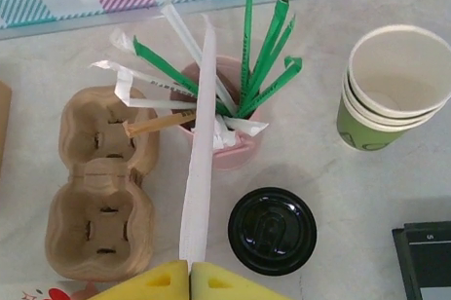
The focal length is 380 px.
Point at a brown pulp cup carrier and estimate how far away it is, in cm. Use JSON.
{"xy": [102, 185], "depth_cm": 40.8}
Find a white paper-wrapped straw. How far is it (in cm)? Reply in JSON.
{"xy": [198, 157], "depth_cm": 13.5}
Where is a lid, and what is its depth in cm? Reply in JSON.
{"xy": [272, 232], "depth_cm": 41.2}
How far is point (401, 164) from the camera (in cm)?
43.7
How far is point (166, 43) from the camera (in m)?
0.56
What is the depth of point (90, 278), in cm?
37.8
